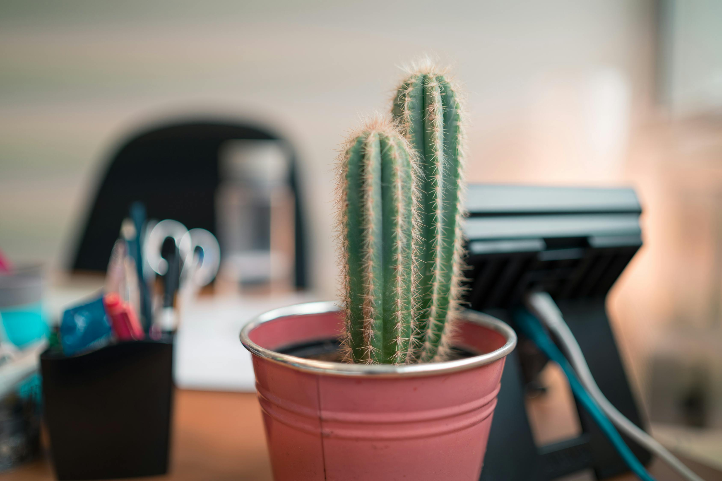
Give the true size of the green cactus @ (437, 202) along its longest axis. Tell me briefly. Around 15.6 centimetres long.
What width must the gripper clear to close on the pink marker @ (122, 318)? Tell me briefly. About 1.8 centimetres across.
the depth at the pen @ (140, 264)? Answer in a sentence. It's about 39.1 centimetres away.
